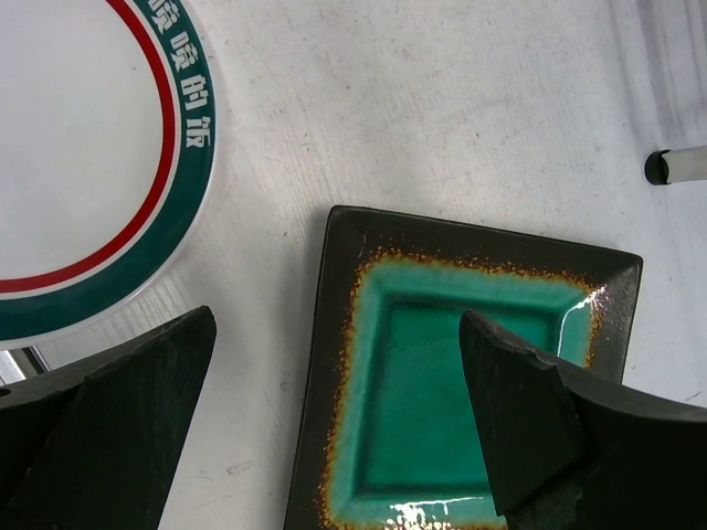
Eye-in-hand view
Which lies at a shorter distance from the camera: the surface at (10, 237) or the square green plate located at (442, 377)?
The surface at (10, 237)
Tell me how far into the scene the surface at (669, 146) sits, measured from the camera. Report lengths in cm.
29.3 centimeters
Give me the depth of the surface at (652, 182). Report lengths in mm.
292 millimeters
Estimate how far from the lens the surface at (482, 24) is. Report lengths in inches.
9.8 inches
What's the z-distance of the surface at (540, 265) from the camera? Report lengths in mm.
256 millimeters
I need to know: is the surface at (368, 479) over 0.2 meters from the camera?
Yes
